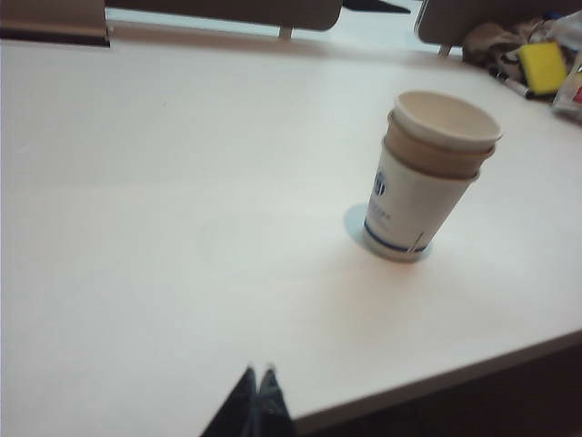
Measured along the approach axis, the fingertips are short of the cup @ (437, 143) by 18.6 cm.
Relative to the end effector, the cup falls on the right.
